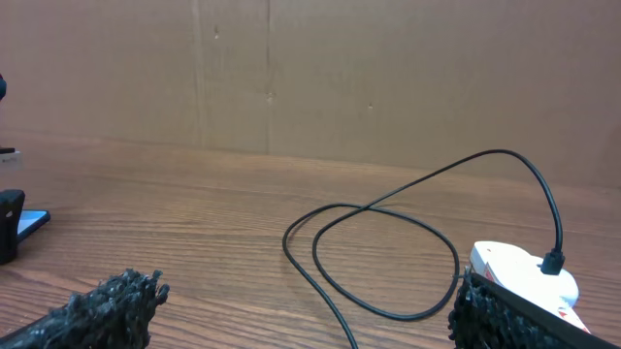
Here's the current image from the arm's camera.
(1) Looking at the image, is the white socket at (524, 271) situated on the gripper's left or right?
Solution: right
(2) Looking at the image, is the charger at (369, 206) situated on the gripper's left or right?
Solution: right
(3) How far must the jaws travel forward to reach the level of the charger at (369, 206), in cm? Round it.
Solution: ~34 centimeters
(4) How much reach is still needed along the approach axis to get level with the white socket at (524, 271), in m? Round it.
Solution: ~0.15 meters
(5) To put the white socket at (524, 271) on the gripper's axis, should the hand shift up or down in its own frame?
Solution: down
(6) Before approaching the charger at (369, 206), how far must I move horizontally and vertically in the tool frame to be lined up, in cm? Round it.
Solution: 9 centimeters right and 17 centimeters down
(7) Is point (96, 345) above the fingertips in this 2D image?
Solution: no
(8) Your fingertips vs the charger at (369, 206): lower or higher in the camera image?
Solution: lower
